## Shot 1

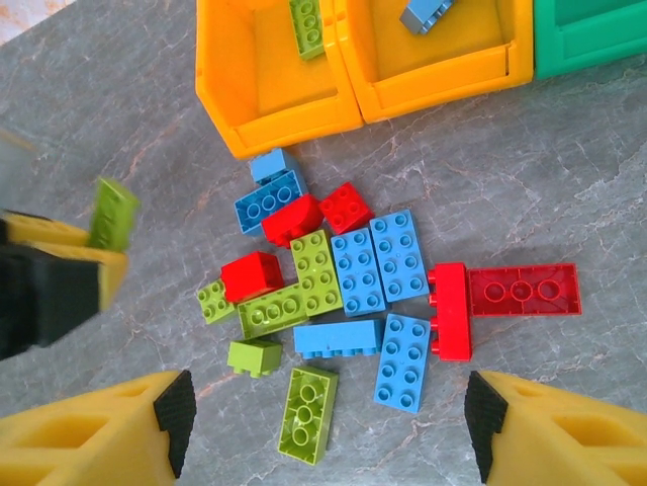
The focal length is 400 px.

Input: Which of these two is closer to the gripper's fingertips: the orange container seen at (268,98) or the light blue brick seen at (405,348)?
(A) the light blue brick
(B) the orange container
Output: (A)
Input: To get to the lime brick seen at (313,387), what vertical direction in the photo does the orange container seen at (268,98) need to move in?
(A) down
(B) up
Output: (A)
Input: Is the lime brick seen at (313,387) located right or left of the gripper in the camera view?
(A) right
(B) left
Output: (B)
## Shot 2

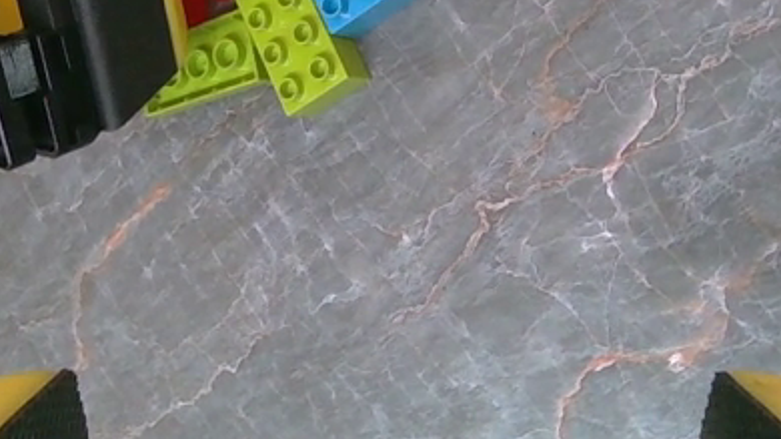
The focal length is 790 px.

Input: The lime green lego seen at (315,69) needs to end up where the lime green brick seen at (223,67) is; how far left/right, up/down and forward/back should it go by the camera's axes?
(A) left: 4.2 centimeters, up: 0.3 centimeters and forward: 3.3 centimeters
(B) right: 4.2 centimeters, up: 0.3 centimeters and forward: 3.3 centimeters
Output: (A)
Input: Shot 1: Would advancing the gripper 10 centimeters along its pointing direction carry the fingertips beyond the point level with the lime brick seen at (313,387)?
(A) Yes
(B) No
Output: (B)
